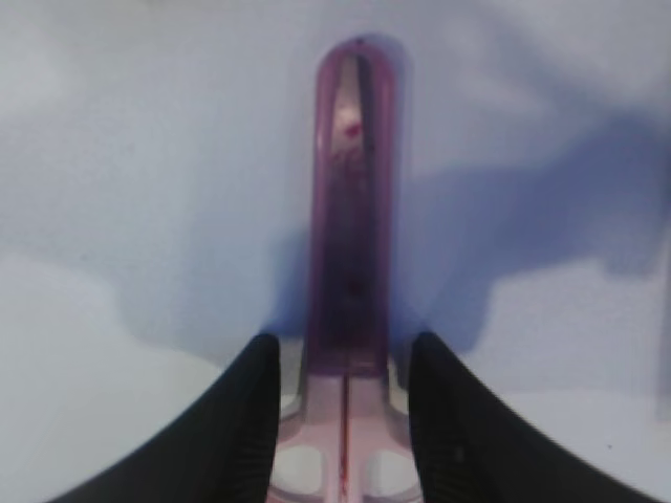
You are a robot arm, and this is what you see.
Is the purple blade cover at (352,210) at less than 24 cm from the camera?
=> yes
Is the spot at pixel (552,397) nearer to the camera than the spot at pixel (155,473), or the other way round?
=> the spot at pixel (155,473)
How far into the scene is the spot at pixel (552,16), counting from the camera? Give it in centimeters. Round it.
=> 9 cm
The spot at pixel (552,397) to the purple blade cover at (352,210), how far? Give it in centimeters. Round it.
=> 7 cm
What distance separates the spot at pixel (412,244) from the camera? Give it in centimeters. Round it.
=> 11 cm
